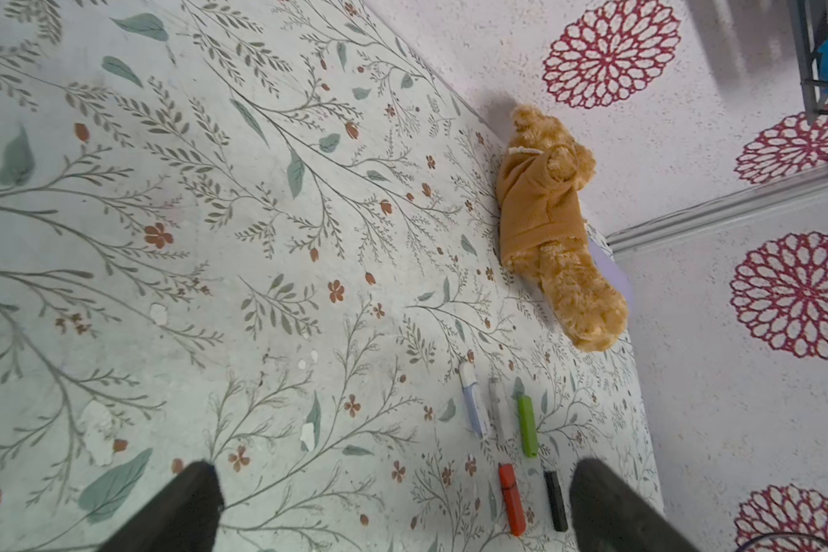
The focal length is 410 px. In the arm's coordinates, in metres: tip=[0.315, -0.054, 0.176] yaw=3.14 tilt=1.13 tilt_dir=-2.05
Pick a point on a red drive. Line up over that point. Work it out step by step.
Red drive: at (511, 495)
Where the gripper would land: (162, 475)
Offset right in the image: about 0.321 m
Offset up in the image: about -0.021 m
Image right, in the arm's axes = (cos(yaw), sin(yaw)) = (cos(3.14), sin(3.14)) = (-1.000, 0.002)
Image up, in the arm's axes = (-sin(yaw), cos(yaw)) = (-0.002, -1.000)
Move = offset right * image right + offset up * image up = 0.321 * (-1.000, 0.002) + (-0.021) * (-0.002, -1.000) = (-0.321, 0.022) m
Target = tip + move = (0.315, -0.054) + (-0.321, 0.022) = (-0.006, -0.032) m
Distance to move = sqrt((-0.321)^2 + 0.022^2) = 0.322 m
Lined up before the move (within 0.02 m)? 0.322 >= 0.02, so no
